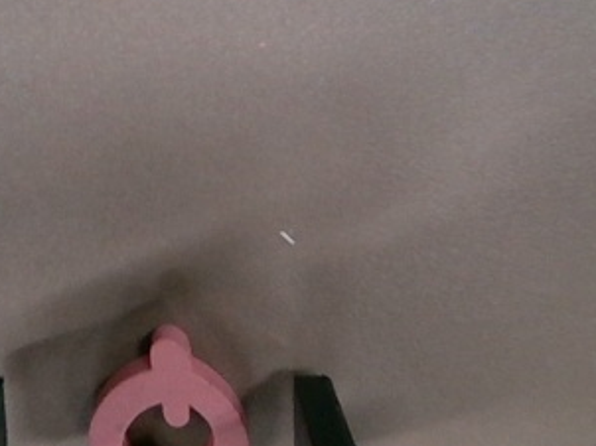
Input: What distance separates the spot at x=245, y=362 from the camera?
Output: 0.162 meters from the camera.
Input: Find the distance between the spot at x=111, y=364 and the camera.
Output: 0.160 meters, roughly.
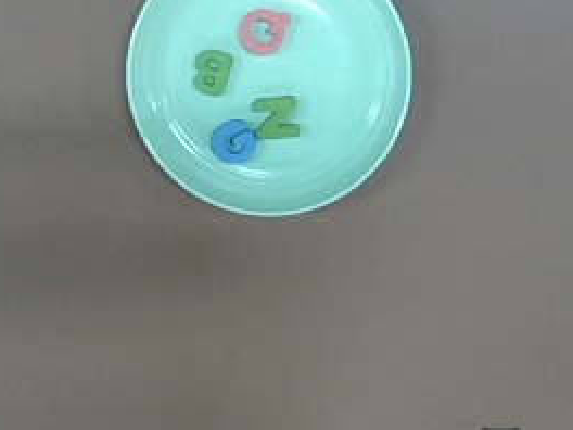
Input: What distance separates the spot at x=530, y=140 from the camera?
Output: 0.608 meters from the camera.
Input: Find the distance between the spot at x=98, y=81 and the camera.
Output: 0.607 meters, roughly.
